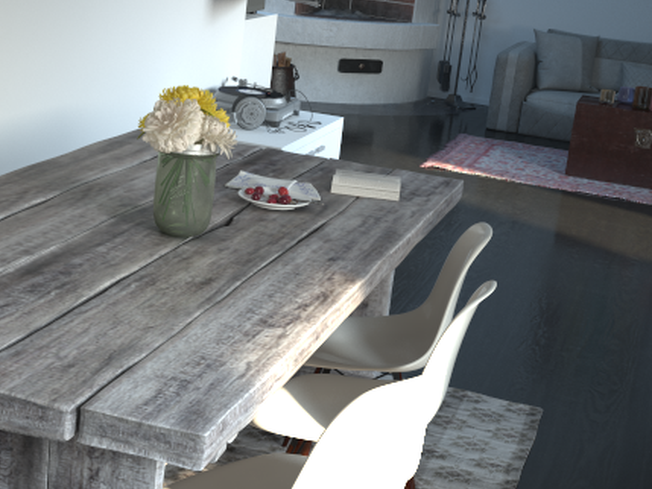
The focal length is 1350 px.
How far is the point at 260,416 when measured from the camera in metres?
3.19

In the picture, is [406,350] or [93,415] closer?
[93,415]

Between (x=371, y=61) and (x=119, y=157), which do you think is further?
(x=371, y=61)

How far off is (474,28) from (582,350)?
6.37 metres

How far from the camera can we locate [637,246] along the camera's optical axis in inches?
282

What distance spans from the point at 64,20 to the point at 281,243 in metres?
2.09

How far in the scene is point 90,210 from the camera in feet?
11.3

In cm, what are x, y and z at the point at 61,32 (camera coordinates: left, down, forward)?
(99, -80, 506)

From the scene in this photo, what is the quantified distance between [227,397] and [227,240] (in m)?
1.03

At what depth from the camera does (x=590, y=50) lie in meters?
10.5

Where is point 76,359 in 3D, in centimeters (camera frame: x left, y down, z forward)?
(45, 21, 242)

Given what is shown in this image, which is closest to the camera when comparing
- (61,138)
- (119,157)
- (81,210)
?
(81,210)

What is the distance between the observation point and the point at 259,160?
4.31 metres

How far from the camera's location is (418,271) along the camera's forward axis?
6203 mm

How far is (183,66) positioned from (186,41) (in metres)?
0.11

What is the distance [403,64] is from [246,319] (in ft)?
28.1

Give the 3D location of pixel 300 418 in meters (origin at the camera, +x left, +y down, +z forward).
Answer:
(0.06, 0.42, 3.25)

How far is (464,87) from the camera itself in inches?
458

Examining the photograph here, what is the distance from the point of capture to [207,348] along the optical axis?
2.55m

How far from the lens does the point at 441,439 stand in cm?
428

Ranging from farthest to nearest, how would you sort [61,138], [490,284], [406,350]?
[61,138], [406,350], [490,284]

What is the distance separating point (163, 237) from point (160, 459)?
3.79ft

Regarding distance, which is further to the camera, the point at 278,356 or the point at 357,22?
the point at 357,22
